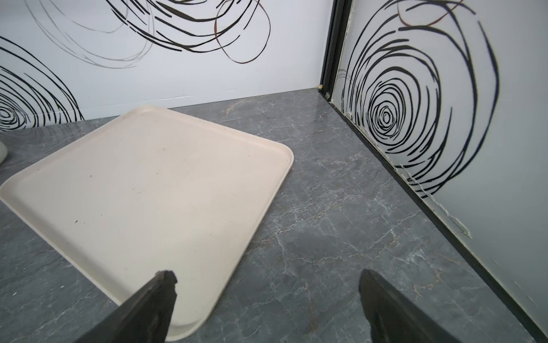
The along-axis distance from the fingertips to the tray near (148, 183) works out to 19.1 cm.
To bring the tool in line with the tray near (148, 183), nudge it left.
